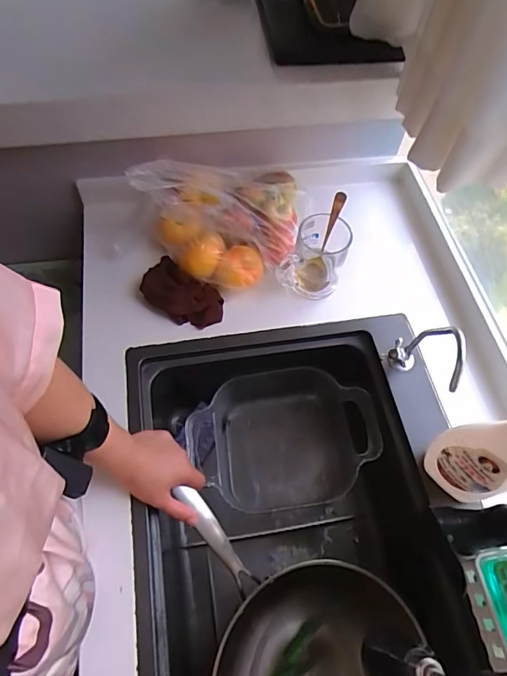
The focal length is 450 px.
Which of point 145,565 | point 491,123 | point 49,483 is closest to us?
point 49,483

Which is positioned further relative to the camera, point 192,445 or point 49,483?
point 192,445

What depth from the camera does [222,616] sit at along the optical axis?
69.9cm

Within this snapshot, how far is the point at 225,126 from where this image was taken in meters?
0.695

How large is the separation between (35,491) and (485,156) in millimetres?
581

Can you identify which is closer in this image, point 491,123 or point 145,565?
point 491,123

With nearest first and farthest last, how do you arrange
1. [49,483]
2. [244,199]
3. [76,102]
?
1. [49,483]
2. [76,102]
3. [244,199]

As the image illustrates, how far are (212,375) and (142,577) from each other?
0.313m

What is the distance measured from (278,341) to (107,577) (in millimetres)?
399

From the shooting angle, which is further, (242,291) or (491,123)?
(242,291)

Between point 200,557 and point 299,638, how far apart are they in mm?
190

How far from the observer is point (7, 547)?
28.6cm

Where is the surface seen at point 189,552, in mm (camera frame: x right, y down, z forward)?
(-104, 350, 732)

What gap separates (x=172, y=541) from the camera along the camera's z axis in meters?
0.737

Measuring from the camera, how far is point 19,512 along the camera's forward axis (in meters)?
0.298

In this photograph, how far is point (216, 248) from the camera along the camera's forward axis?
2.284 ft

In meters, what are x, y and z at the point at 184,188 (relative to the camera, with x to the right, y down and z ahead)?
(-0.103, -0.221, 0.665)

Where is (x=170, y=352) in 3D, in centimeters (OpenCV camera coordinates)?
(-12.9, 2.2, 69.6)

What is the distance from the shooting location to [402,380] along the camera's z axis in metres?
0.709

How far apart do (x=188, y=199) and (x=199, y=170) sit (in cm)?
4.8

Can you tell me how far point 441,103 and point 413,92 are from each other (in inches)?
3.24

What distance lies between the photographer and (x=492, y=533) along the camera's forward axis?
496 mm

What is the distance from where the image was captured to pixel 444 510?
53.8 cm
